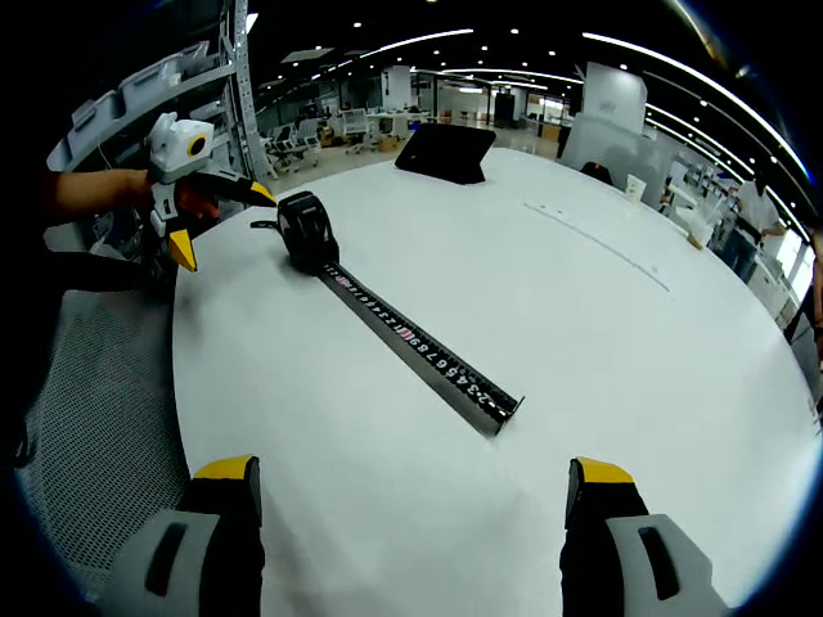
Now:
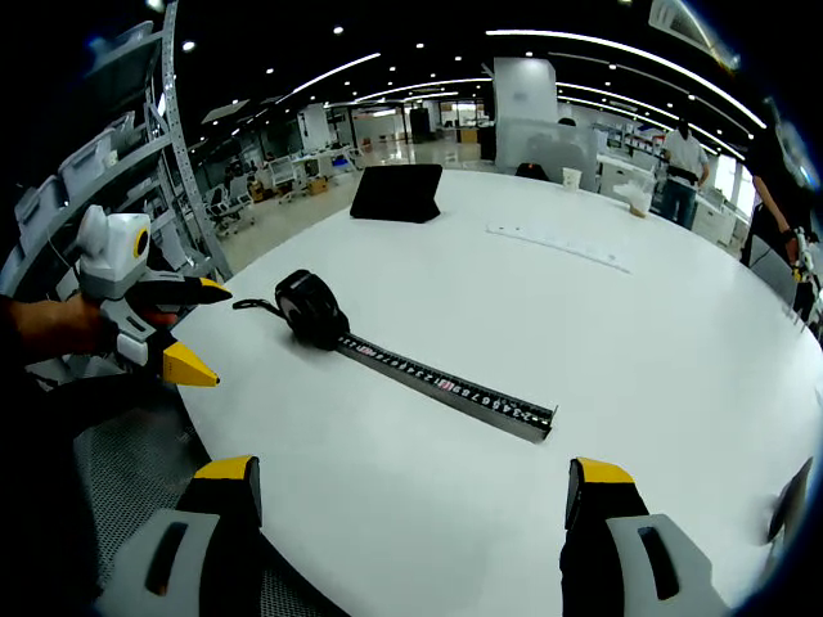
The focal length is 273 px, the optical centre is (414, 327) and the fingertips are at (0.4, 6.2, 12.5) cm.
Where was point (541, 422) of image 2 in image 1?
[498, 411]
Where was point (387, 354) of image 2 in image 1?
[362, 288]
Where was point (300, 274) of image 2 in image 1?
[302, 194]
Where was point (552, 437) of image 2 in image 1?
[506, 435]
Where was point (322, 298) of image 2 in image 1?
[313, 219]
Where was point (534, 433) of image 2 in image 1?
[485, 421]
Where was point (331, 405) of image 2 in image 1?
[288, 324]
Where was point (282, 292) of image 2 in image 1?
[281, 209]
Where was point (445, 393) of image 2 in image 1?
[400, 342]
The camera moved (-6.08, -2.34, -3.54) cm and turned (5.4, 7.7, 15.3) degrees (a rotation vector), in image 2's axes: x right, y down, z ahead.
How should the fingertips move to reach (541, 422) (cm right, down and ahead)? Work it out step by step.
In image 1: (498, 411)
Lens distortion: too large to triangulate
Depth ≈ 20.3 cm
Right of the camera ≈ 10.8 cm
Down from the camera ≈ 8.0 cm
Offset = (right, down, depth) − fingertips = (10.8, 8.0, 20.3) − (0.4, 6.2, 12.5) = (10.4, 1.8, 7.8) cm
Would the fingertips close on that exact spot? no
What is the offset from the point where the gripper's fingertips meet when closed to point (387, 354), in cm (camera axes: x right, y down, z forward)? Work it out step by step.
In image 1: (362, 288)
Lens distortion: small
Corrected for the turn = (362, 288) rotated by (-5.4, -7.7, -15.3) degrees = (318, 333)
Parallax in x = 318 − 387 = -69 px
Pixels from centre = 318 − 414 = -96 px
Depth = (focal length × move right − pixels from centre × move ahead) ÷ parallax = (273 × (-6.08) − (-96) × (-3.54)) ÷ (-69) = (-1659.84 − 339.84) ÷ (-69) = -1999.68 ÷ (-69) = 29.0 cm
Right of the camera = (x − centre x) × depth ÷ focal length = (387 − 414) × 29.0 ÷ 273 = -2.9 cm
Down from the camera = (y − centre y) × depth ÷ focal length = (354 − 327) × 29.0 ÷ 273 = 2.9 cm
Offset = (right, down, depth) − fingertips = (-2.9, 2.9, 29.0) − (0.4, 6.2, 12.5) = (-3.3, -3.3, 16.5) cm
Would the fingertips close on that exact spot? no
